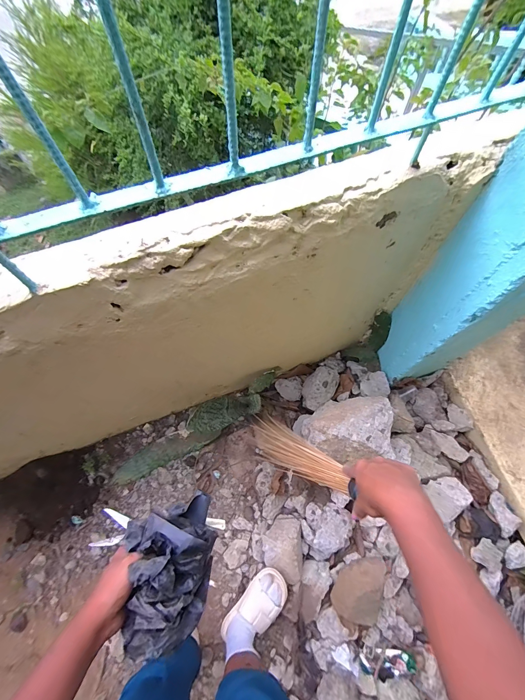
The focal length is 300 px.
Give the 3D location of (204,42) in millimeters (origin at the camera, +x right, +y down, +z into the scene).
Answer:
(-229, -1216, 1180)

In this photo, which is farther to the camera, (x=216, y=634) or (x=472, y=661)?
(x=216, y=634)

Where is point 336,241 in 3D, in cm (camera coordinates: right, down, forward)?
(14.2, -20.7, 56.9)

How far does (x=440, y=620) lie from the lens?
259 millimetres

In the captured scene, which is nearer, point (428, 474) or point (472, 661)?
point (472, 661)

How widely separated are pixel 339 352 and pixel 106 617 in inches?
40.27

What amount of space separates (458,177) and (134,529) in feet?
2.602

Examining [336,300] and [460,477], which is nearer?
[336,300]

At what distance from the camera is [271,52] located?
120.6cm

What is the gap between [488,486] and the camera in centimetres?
94.2

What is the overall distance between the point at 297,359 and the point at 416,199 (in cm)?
61.5

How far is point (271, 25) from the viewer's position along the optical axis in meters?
1.178

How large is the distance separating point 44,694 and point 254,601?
0.698 metres

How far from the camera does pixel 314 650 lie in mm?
864

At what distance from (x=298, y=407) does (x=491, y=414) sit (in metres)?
0.656

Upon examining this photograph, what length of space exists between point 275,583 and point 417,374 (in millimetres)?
807

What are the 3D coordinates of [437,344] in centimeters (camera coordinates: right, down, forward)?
(46.6, -1.5, 79.6)

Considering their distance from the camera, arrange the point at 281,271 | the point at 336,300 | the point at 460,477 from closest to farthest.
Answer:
the point at 281,271, the point at 336,300, the point at 460,477

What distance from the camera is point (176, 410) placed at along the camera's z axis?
40.08 inches

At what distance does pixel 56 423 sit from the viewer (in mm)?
766

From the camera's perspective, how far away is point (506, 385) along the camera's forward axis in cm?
106.4

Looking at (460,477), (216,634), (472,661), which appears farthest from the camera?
(460,477)

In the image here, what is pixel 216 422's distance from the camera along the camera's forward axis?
85.9 centimetres
